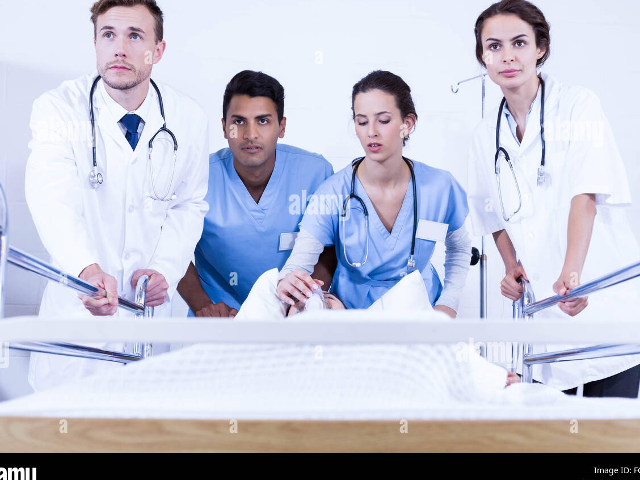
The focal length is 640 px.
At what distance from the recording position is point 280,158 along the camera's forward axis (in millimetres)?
2100

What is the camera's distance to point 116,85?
1.99 meters

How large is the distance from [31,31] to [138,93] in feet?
1.65

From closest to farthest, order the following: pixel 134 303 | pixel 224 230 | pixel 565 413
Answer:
pixel 565 413 → pixel 134 303 → pixel 224 230

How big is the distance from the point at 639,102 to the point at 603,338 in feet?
5.89

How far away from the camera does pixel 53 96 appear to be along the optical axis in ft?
6.35

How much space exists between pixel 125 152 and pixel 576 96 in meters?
1.35

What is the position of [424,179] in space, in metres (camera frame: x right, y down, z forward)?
(0.33, -0.19, 1.97)

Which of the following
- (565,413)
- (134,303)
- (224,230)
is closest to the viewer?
(565,413)

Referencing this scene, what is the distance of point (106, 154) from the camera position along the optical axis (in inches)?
74.7

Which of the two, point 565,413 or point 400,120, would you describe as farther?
point 400,120

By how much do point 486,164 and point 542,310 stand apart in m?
0.49

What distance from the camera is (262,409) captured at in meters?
0.73

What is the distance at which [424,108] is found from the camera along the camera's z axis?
2.20m

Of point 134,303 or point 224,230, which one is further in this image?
point 224,230

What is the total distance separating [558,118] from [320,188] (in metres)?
0.74

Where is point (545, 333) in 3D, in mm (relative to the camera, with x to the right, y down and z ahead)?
(266, 110, 752)

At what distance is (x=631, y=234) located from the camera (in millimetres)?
1864

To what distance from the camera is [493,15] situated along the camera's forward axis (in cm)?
203

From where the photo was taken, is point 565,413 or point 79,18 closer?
point 565,413

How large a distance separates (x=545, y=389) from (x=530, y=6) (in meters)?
1.45

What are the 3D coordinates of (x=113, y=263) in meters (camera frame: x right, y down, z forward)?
(-0.62, 0.07, 1.90)

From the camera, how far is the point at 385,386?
84cm
